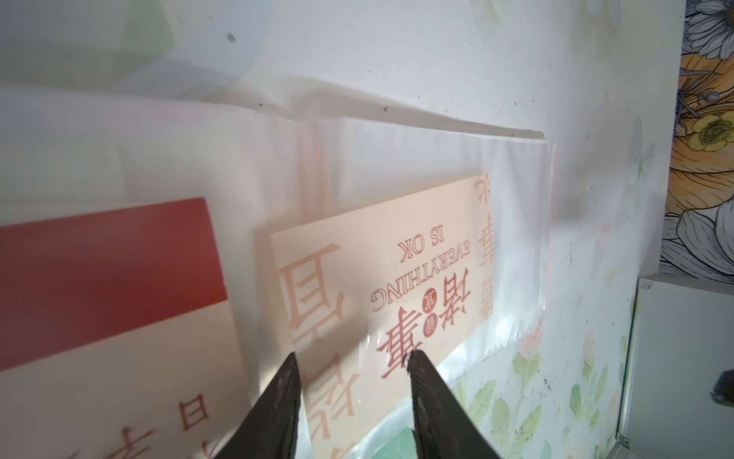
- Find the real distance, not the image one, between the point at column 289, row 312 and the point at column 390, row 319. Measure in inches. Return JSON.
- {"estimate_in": 2.0}
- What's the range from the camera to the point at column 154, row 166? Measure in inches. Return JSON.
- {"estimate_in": 3.2}
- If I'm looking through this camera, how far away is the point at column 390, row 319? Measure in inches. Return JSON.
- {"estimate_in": 4.8}
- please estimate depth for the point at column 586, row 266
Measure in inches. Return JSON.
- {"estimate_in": 11.3}
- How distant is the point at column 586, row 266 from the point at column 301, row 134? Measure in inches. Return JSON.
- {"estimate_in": 13.4}
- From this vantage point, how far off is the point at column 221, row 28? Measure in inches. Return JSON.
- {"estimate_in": 3.6}
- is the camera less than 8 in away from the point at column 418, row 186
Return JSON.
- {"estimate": true}
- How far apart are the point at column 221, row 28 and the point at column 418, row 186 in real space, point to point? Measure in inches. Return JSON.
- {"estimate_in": 4.0}
